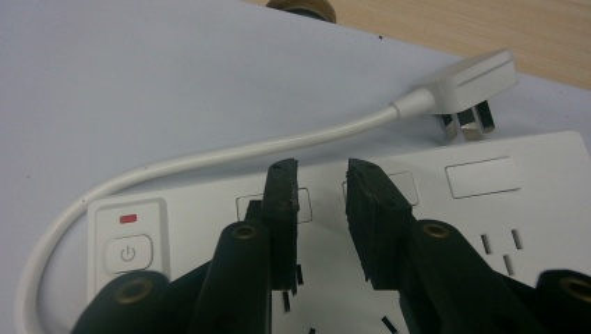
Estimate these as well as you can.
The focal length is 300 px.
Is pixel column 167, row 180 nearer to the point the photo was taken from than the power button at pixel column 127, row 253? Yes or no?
no
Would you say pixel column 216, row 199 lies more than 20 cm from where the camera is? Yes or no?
no
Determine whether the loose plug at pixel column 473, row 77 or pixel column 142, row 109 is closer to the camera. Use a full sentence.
In the comparison between the loose plug at pixel column 473, row 77 and pixel column 142, row 109, the closer to the camera is the loose plug at pixel column 473, row 77.
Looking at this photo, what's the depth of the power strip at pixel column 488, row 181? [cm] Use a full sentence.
The range from the camera to the power strip at pixel column 488, row 181 is 12.4 cm.
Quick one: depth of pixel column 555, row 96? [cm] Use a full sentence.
Relative to the camera, pixel column 555, row 96 sits at a depth of 16.0 cm.
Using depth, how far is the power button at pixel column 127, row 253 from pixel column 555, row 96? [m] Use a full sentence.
Between the power button at pixel column 127, row 253 and pixel column 555, row 96, the distance is 0.220 m.
